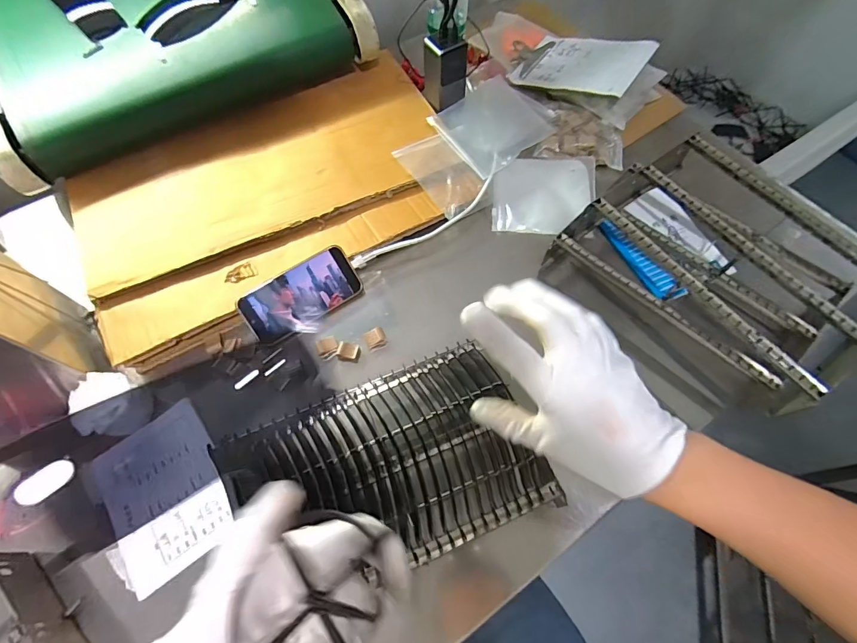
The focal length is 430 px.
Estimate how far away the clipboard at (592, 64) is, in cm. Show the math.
Edge pixels: (508, 78), (658, 43)
Real size parallel to the image plane ~ 26.6 cm
Size in the image = sqrt((658 - 508)**2 + (78 - 43)**2) = 154 px
Depth = focal length * real size / size in the image = 430 * 26.6 / 154 = 74.3 cm
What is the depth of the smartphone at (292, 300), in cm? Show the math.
Edge pixels: (252, 331), (354, 270)
Real size parallel to the image plane ~ 16.2 cm
Size in the image = sqrt((354 - 252)**2 + (331 - 270)**2) = 119 px
Depth = focal length * real size / size in the image = 430 * 16.2 / 119 = 58.5 cm
